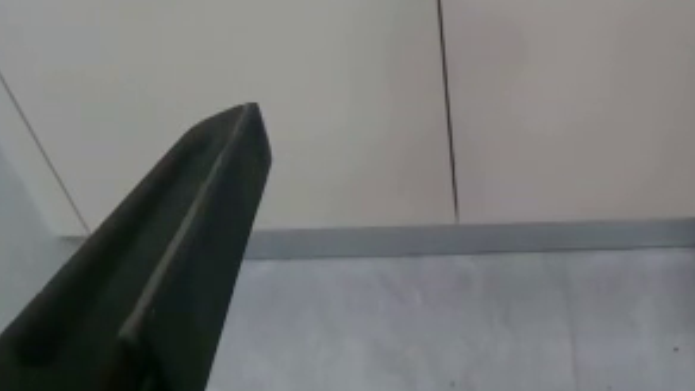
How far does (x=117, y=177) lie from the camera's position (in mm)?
847

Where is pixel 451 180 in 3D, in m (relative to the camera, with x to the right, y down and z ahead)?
(0.109, -0.016, 0.810)

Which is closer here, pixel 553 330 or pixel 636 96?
pixel 636 96

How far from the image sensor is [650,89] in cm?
69.5

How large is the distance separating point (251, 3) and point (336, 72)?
0.321 ft

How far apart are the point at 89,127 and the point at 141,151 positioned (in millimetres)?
52

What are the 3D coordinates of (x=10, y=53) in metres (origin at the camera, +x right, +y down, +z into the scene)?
(-0.293, -0.127, 0.747)

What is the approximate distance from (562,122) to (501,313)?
26.4 centimetres

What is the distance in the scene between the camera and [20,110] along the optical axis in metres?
0.80

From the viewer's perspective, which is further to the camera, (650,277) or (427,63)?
(650,277)

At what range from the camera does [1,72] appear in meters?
0.76

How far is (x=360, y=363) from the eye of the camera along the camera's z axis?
883 millimetres

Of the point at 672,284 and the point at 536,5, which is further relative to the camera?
the point at 672,284

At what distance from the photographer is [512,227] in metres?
0.93

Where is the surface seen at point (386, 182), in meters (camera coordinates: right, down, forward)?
(0.043, -0.014, 0.822)

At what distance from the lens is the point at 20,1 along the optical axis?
70.7cm

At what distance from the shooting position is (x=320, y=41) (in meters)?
0.70

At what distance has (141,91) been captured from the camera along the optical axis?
764 millimetres

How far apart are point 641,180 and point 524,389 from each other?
0.26 metres

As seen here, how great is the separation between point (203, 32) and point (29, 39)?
153 mm

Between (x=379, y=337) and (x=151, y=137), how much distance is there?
0.33 metres
